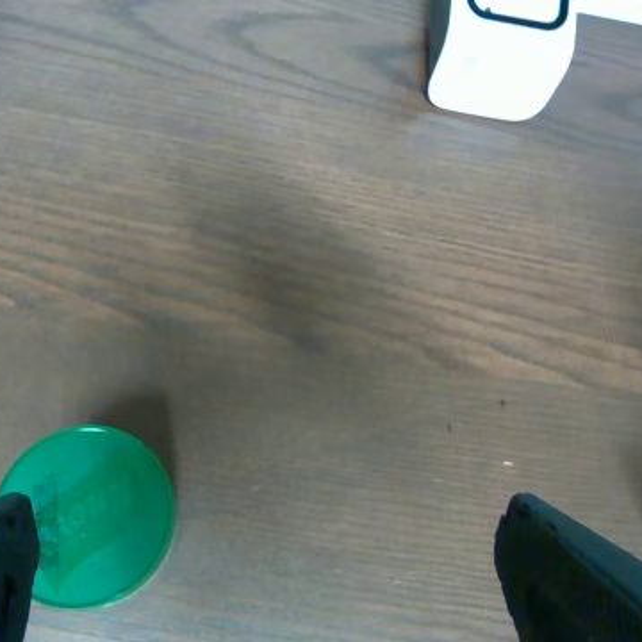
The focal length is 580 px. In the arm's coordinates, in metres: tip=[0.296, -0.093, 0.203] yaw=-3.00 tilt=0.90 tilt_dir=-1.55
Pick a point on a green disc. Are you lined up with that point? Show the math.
Green disc: pixel (90, 475)
Where the gripper would land if it went straight down: (196, 568)
Gap right in the picture ≈ -0.044 m
Gap up in the picture ≈ 0.029 m
Picture right, in the arm's axes = (cos(yaw), sin(yaw)) = (cos(-3.00), sin(-3.00)) = (-0.990, -0.141)
Picture up, in the arm's axes = (-sin(yaw), cos(yaw)) = (0.141, -0.990)
Move = gap right × picture right + gap up × picture up = -0.044 × (-0.990, -0.141) + 0.029 × (0.141, -0.990) = (0.048, -0.023) m
New position = tip + move = (0.296, -0.093) + (0.048, -0.023) = (0.344, -0.116) m
Distance to move = √(0.048² + (-0.023)²) = 0.053 m
Lined up (within 0.02 m)? 0.053 ≥ 0.02, so no
